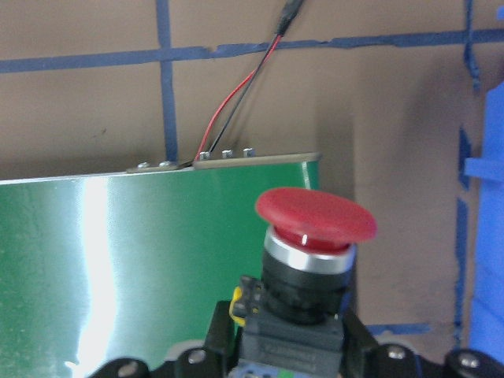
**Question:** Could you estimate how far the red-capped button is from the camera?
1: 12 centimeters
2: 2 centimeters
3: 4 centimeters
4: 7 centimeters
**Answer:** 1

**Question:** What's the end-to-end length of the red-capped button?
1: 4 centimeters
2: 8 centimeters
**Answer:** 1

